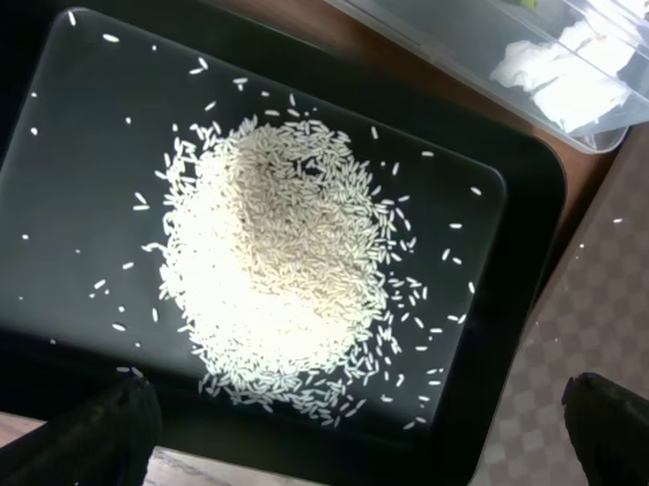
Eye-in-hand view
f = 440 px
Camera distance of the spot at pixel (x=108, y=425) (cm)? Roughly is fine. 8 centimeters.
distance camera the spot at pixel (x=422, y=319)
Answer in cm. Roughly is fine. 24 centimeters.
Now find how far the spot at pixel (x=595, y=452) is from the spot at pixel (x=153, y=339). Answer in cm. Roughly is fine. 20 centimeters.
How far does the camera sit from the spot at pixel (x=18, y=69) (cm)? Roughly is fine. 21 centimeters.
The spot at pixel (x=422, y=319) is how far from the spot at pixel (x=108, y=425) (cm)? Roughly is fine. 19 centimeters.
